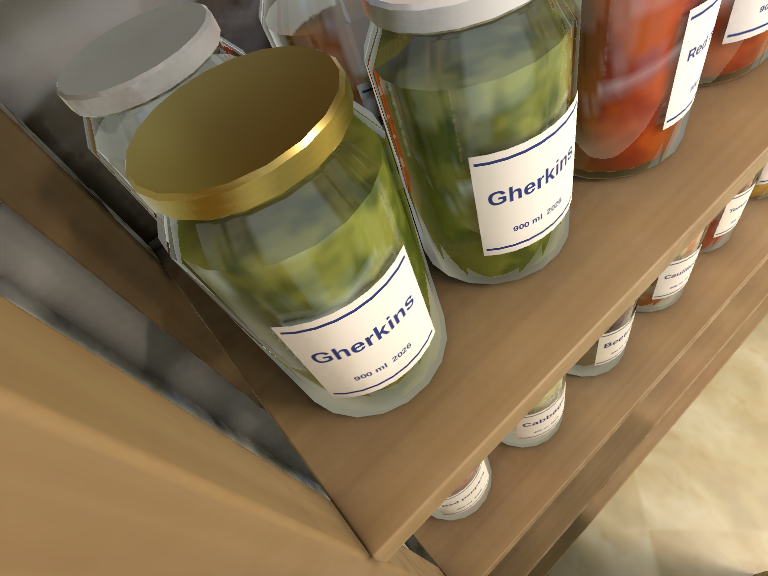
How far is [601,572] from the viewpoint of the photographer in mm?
1068

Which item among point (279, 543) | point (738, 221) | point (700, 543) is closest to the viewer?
point (279, 543)

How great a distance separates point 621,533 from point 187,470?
127.9cm

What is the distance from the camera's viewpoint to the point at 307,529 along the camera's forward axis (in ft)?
0.523

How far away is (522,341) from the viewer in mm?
253

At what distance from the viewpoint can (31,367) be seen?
0.268 feet

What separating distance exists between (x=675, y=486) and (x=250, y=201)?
4.375 ft

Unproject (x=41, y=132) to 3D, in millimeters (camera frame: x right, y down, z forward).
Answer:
(-232, -105, 317)

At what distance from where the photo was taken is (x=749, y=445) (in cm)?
113.3

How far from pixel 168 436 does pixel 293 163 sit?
0.257 feet

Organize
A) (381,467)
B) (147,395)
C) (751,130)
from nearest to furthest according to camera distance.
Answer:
1. (147,395)
2. (381,467)
3. (751,130)

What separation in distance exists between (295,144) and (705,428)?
4.577 ft

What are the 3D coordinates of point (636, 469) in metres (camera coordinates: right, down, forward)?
(0.629, 0.452, 1.168)

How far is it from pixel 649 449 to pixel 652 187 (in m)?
1.027

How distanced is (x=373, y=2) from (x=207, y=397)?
1.580 feet

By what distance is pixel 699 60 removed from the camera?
0.247 metres

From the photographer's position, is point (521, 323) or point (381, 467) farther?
point (521, 323)

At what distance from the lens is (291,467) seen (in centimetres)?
73.8

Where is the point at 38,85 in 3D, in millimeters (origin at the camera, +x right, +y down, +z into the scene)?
(-223, -131, 303)

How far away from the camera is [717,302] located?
21.32 inches

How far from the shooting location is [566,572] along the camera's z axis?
108.6 cm

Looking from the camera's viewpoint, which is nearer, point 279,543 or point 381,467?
point 279,543

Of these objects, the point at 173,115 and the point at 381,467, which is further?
the point at 381,467
